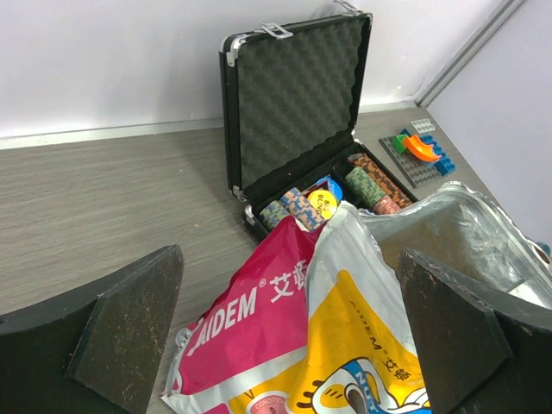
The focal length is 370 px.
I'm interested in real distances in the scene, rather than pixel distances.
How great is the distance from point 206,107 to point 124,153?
156 mm

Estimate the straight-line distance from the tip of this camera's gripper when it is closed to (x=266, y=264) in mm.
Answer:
166

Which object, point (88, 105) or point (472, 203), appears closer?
point (472, 203)

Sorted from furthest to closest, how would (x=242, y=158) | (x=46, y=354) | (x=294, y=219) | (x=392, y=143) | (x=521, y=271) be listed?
(x=392, y=143), (x=242, y=158), (x=521, y=271), (x=294, y=219), (x=46, y=354)

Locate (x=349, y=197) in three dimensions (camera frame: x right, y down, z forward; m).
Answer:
(0.126, -0.016, 0.630)

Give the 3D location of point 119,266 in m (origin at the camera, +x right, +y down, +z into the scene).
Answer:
(-0.181, 0.069, 0.442)

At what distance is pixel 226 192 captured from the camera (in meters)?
0.557

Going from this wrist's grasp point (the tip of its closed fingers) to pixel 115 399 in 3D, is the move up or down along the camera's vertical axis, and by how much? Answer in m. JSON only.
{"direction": "down", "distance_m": 0.031}

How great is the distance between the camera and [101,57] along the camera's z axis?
45.5cm

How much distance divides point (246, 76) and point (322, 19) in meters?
0.155

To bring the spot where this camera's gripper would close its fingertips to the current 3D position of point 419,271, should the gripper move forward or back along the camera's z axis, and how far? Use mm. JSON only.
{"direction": "back", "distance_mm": 27}

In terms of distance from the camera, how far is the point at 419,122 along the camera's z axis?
0.795m

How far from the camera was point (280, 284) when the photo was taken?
0.295 m

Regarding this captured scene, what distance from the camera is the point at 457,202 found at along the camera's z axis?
312 millimetres

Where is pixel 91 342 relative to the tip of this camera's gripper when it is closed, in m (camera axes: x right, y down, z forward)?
(-0.046, 0.012, -0.064)

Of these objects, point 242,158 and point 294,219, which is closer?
point 294,219

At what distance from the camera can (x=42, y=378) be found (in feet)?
0.228

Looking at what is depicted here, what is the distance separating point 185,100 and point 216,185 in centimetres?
14.4

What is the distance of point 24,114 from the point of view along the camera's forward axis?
471 millimetres

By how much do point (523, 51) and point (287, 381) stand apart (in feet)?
2.782

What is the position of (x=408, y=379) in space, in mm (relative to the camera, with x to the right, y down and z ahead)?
(74, 96, 204)

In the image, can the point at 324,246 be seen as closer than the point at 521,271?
Yes

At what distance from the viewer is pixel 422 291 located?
120mm

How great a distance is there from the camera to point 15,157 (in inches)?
18.35

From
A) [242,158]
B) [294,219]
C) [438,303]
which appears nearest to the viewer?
[438,303]

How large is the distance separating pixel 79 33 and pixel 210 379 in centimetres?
38.8
